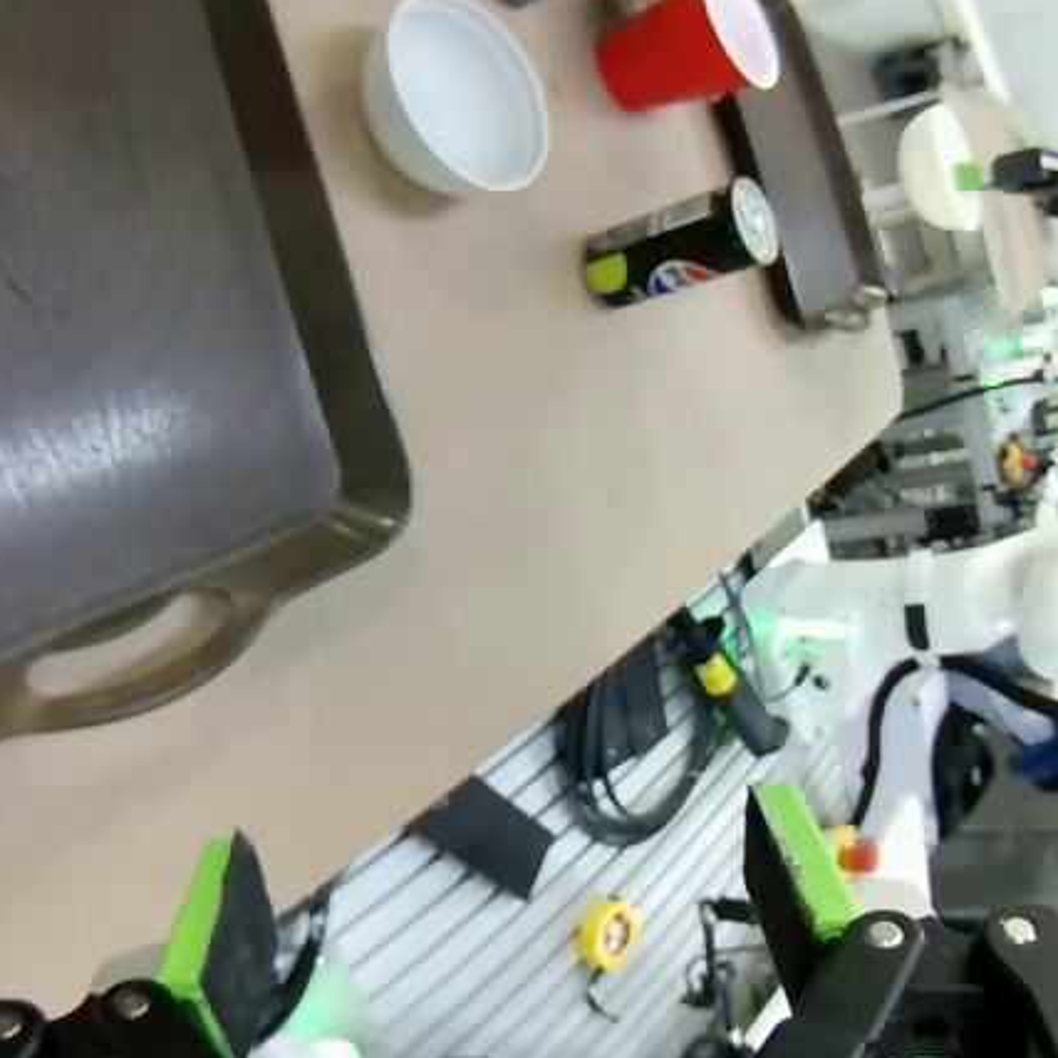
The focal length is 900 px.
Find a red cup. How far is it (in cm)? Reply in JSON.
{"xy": [702, 45], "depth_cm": 53.6}
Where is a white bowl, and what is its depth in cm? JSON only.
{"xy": [454, 97], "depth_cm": 46.9}
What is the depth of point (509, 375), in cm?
48.8
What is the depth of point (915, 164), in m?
0.693
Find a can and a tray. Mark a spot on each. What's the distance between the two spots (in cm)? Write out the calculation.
Can: pixel (712, 234), depth ~ 48.3 cm
Tray: pixel (26, 380), depth ~ 29.5 cm
Gap in the image plane ~ 31.4 cm
Depth gap = 48.3 - 29.5 = 18.8 cm
Distance = sqrt(gap in the image plane**2 + depth gap**2) = sqrt(31.4**2 + 18.8**2) = 36.6 cm
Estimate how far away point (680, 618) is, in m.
0.811
